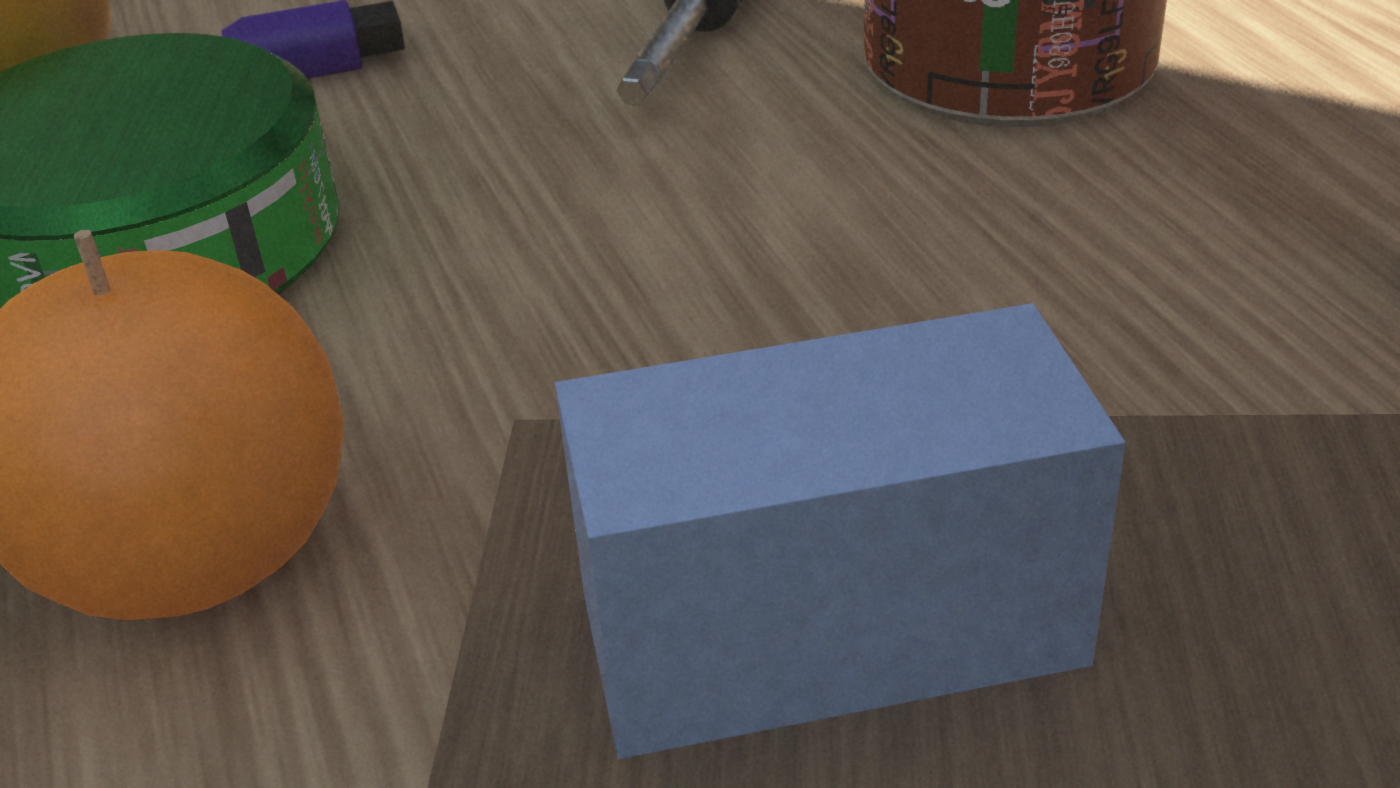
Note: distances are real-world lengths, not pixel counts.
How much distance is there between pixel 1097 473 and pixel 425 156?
216 millimetres

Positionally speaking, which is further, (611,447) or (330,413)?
(330,413)

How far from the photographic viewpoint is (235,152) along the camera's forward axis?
31.5 centimetres

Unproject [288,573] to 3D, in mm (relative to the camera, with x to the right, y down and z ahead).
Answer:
(-71, 31, 269)

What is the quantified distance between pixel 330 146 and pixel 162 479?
0.580 feet

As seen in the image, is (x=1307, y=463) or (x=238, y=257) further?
(x=238, y=257)

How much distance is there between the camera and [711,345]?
0.314m

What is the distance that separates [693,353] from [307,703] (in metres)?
0.106

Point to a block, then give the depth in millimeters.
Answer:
[838,524], 213 millimeters

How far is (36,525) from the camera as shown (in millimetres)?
229

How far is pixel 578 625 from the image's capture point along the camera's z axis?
254 millimetres

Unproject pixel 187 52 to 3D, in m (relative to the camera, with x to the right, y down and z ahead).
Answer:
(-0.116, -0.077, 0.353)

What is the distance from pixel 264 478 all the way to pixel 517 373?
0.081 metres

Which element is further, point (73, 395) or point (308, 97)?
point (308, 97)

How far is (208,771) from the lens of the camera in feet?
0.774

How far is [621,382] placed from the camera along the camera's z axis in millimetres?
231

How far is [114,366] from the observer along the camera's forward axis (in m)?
0.229

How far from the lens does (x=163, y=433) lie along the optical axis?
0.228 meters
